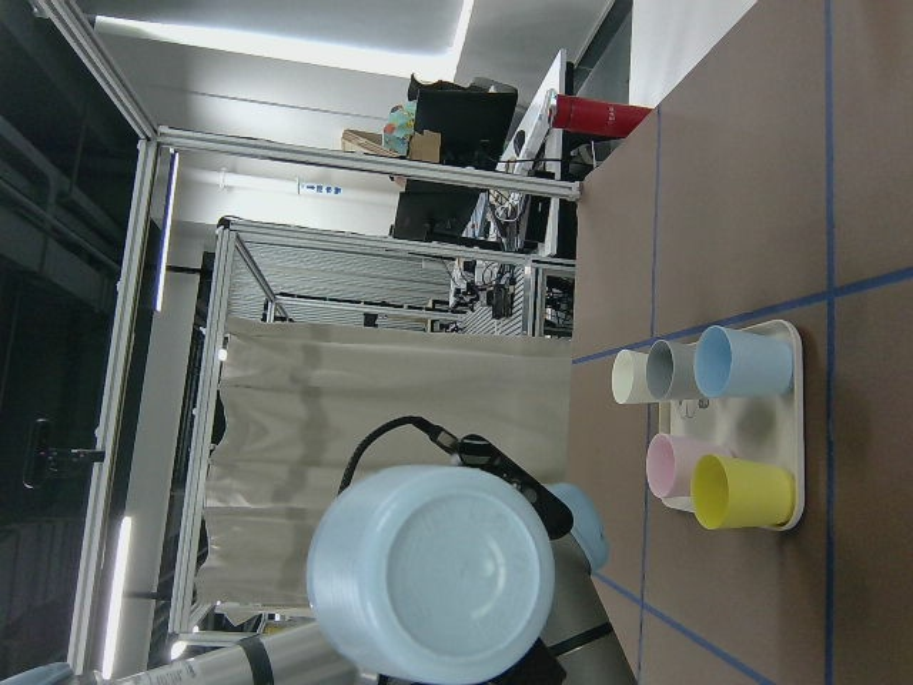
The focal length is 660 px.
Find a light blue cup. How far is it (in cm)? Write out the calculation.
Position in the image: (736, 363)
Opposite edges: (743, 331), (743, 396)
Span in pixels = 396 - 331 = 65 px
True span: about 6.5 cm
Depth = focal length * true span / span in pixels = 660 * 6.5 / 65 = 66.0 cm
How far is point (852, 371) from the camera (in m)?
0.610
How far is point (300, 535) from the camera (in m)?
1.866
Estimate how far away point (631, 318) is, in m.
1.131
